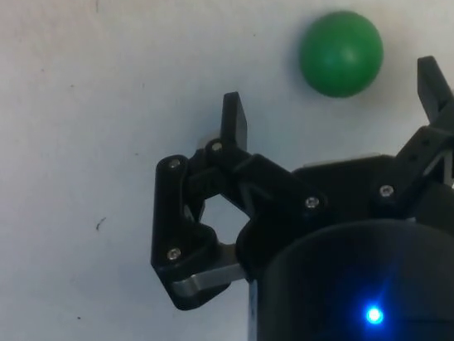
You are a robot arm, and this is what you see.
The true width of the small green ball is 0.042 m.
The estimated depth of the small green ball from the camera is 0.246 m.
